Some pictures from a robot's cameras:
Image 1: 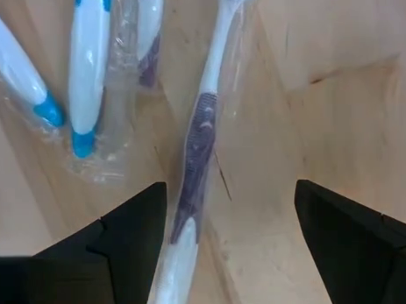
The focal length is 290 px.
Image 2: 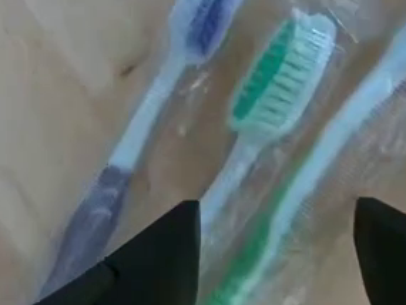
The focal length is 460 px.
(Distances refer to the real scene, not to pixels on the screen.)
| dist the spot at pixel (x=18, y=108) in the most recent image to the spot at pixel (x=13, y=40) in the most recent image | 0.019 meters |
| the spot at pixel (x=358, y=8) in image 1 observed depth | 0.104 meters |
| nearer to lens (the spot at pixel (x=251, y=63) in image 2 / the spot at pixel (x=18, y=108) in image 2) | the spot at pixel (x=251, y=63) in image 2 |
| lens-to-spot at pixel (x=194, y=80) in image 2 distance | 0.118 meters |
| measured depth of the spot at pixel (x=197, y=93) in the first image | 0.116 meters |
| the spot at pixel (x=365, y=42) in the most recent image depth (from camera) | 0.106 meters |
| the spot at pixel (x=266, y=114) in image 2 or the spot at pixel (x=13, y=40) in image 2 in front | the spot at pixel (x=266, y=114) in image 2 |
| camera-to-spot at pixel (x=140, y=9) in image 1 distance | 0.109 meters |
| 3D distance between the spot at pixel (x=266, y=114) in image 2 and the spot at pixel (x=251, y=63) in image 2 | 0.016 meters |
